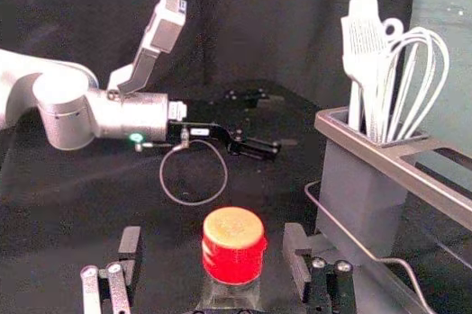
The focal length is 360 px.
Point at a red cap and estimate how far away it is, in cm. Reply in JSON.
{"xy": [234, 244], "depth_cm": 15.8}
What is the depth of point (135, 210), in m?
0.44
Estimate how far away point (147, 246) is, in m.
0.39
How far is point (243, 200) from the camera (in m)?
0.45
